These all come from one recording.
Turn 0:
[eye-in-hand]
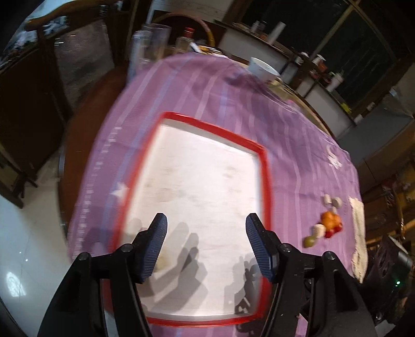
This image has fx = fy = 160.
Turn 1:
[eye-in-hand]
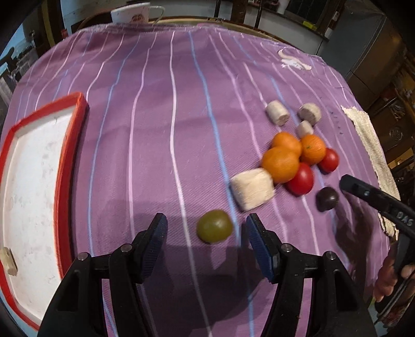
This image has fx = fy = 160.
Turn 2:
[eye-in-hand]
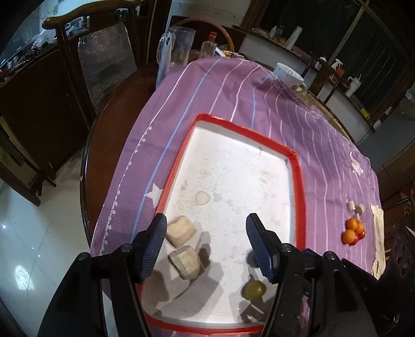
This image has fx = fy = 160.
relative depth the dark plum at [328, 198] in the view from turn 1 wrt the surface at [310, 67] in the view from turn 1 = -17.6 centimetres.
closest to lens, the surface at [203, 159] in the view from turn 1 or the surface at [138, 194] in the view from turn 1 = The surface at [138, 194] in the view from turn 1.
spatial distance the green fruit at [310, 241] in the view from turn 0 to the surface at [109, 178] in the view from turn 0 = 37.4 centimetres.
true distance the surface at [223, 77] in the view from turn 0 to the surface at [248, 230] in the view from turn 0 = 39.5 centimetres.
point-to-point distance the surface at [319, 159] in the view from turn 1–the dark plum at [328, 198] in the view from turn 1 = 4.6 centimetres.
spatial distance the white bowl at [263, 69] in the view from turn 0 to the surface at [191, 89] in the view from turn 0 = 25.3 centimetres.
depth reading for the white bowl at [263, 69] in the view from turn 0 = 37.0 centimetres.
